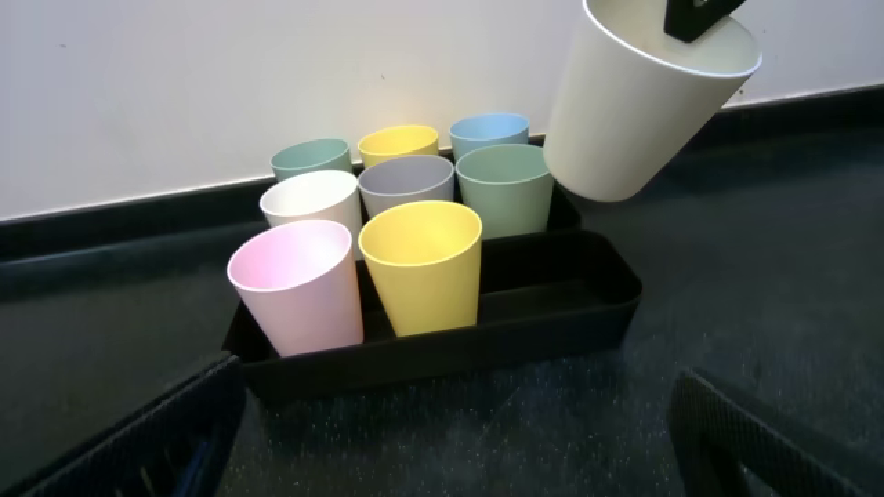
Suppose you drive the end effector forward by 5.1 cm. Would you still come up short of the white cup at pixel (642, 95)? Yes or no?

yes

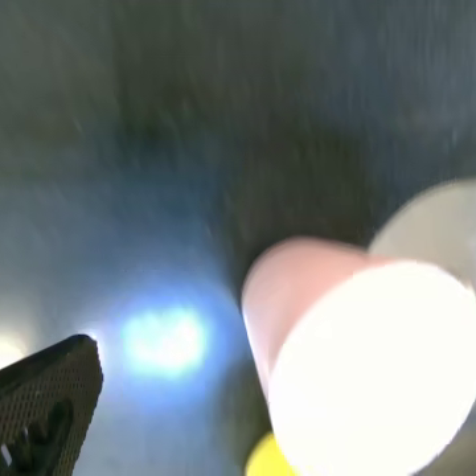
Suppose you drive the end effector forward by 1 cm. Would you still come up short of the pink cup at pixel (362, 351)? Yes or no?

yes

